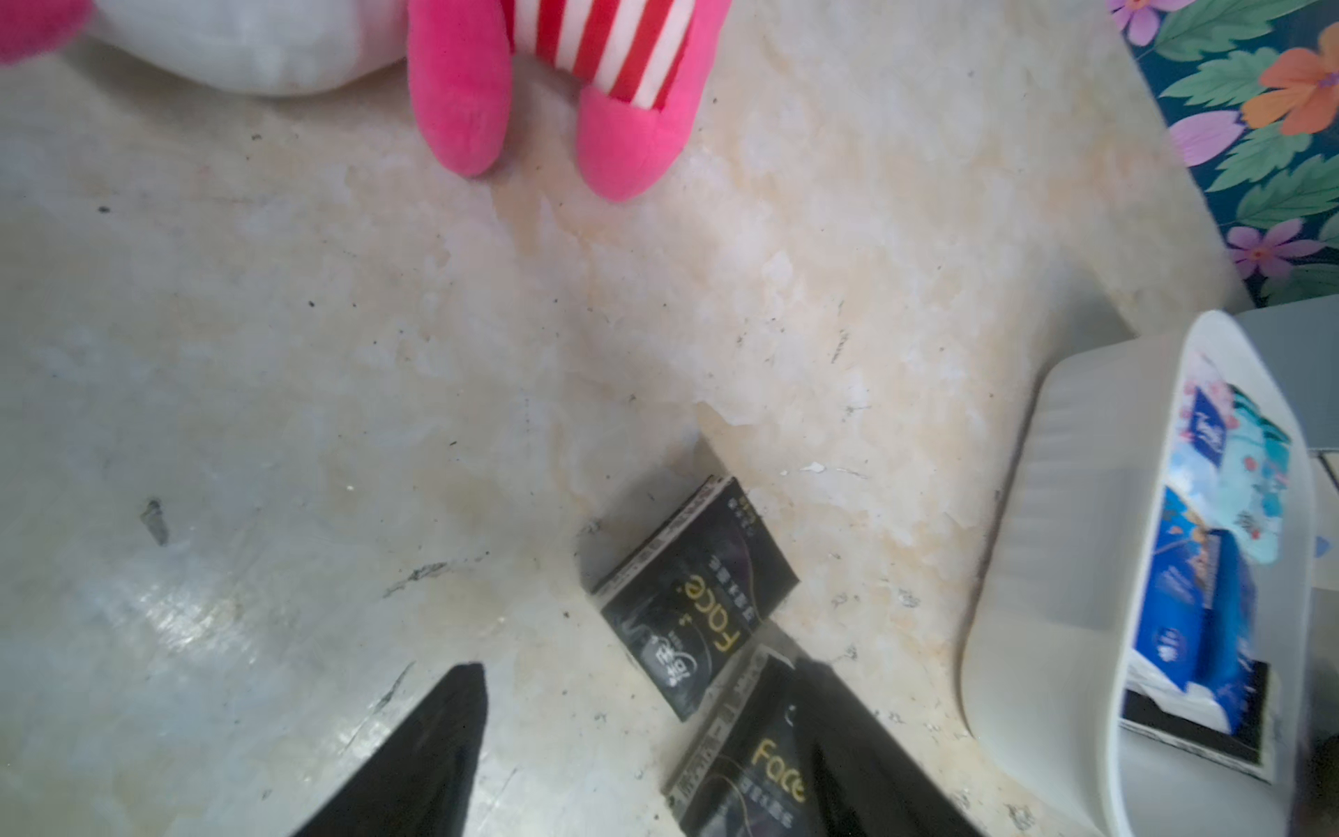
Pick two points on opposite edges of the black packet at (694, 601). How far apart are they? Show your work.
True size ≈ 5.9 cm
Endpoints: (635, 659), (766, 531)
Apparent size = √((766 - 635)² + (659 - 531)²) = 183 px
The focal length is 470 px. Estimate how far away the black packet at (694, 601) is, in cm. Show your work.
Distance = focal length · true size / apparent size = 470 · 5.9 / 183 = 15.2 cm
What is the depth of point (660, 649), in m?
0.15
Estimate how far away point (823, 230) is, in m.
0.22
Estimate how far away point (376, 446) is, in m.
0.14
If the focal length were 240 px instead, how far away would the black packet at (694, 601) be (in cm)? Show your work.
Distance = focal length · true size / apparent size = 240 · 5.9 / 183 = 7.7 cm
